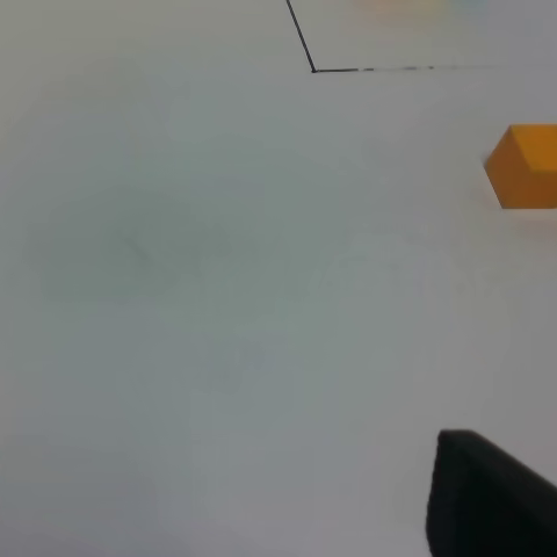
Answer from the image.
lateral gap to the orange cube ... right 20.0 cm
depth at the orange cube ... 43.3 cm
